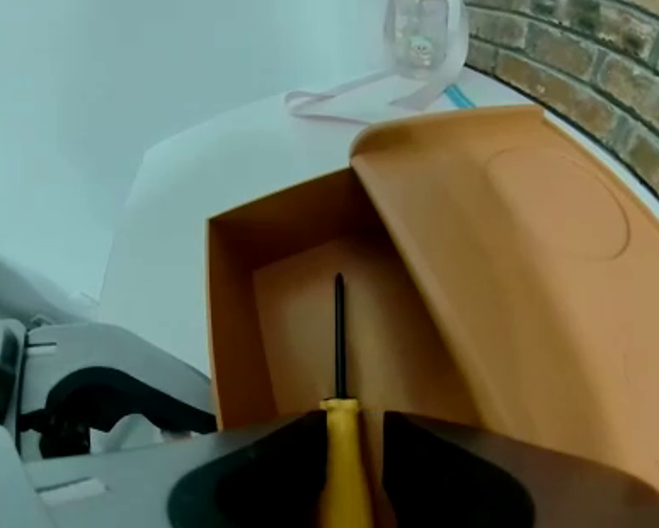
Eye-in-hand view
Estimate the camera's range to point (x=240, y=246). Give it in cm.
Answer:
17 centimetres
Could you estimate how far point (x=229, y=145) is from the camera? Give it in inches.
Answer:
13 inches
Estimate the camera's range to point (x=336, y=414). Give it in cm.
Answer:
10 centimetres
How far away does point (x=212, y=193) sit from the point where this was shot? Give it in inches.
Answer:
10 inches
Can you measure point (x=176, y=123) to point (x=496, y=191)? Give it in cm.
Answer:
50 centimetres
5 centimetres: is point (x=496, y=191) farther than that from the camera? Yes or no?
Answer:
yes
